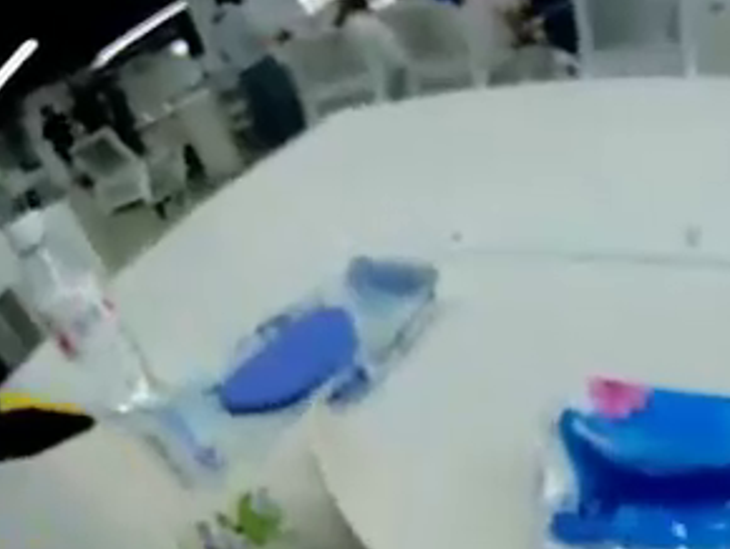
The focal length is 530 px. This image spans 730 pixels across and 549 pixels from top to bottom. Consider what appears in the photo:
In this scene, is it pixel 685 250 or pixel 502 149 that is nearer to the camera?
pixel 685 250

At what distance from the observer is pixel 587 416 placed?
8.08 inches

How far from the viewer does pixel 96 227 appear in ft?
11.629

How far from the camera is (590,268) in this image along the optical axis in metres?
0.359

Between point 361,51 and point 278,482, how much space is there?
9.574 feet

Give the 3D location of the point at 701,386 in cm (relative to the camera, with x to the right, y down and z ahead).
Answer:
(17.7, 5.2, 23.6)

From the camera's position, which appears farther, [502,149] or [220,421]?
[502,149]

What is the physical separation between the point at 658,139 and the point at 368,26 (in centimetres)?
254.1

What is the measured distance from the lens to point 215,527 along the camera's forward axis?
0.198 meters

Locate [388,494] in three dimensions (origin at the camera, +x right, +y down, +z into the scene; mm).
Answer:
(12, 109, 248)

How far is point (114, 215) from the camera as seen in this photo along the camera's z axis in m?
3.347

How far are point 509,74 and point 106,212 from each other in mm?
2568

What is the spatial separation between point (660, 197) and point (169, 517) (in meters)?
0.454

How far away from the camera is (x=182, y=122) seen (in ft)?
13.927

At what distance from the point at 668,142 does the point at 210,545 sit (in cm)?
57.6

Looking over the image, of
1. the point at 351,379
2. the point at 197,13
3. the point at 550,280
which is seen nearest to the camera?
the point at 351,379

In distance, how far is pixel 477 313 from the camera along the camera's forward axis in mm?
356

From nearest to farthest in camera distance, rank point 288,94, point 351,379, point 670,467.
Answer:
1. point 670,467
2. point 351,379
3. point 288,94

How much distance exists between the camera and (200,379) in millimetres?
395

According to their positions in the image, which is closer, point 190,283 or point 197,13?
point 190,283

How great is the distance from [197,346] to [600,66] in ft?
6.258

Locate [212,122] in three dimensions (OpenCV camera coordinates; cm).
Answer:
(-122.2, -127.4, 412.4)

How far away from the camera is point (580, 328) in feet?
1.010
